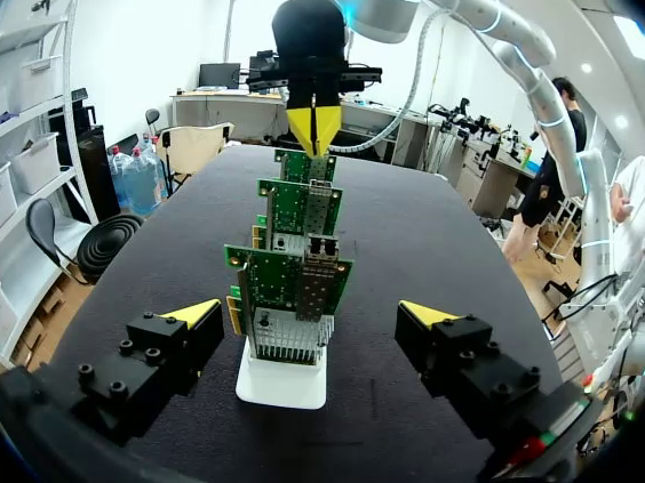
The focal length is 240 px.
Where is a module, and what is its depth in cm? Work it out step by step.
Location: (293, 273)
Endpoints: (225, 247), (351, 266)
Span in pixels = √((351 - 225)² + (266 - 247)²) = 127 px
Actual span ≈ 6.5 cm
Depth = focal length · actual span / span in pixels = 240 · 6.5 / 127 = 12.3 cm
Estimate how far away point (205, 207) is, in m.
0.402
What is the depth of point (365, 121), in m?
2.666
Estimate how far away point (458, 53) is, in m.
2.052
